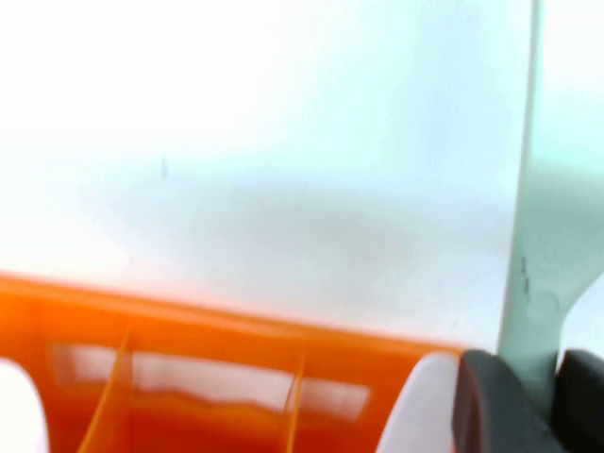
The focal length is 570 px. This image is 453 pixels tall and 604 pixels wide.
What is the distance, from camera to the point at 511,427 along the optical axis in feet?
0.279

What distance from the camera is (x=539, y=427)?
8.6 centimetres

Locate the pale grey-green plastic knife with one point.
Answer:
(533, 235)

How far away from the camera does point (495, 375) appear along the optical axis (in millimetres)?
101

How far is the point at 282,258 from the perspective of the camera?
241mm

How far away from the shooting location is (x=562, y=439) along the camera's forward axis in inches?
4.37
